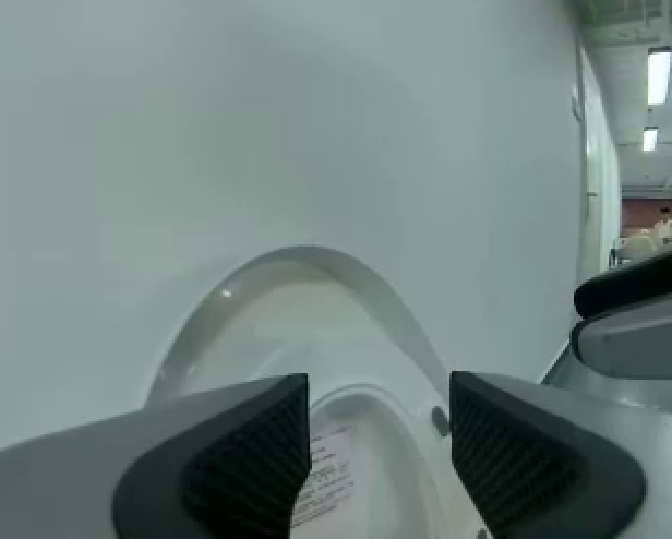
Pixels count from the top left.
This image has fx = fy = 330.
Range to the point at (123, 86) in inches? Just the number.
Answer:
9
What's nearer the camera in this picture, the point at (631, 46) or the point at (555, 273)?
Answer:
point at (555, 273)
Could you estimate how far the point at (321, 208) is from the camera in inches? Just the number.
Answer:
16
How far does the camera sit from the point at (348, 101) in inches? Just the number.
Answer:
16
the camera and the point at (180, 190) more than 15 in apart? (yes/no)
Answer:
no
